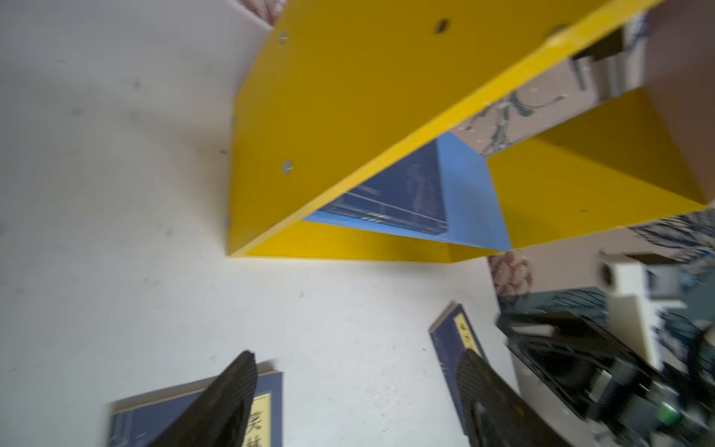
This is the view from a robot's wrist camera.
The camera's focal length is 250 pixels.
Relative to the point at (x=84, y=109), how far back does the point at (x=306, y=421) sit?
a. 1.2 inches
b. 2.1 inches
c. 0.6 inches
b. 2.1 inches
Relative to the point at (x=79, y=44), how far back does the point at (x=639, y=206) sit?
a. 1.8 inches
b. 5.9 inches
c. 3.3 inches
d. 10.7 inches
b. 5.9 inches
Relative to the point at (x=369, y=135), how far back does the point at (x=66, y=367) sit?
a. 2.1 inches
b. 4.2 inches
a. 2.1 inches
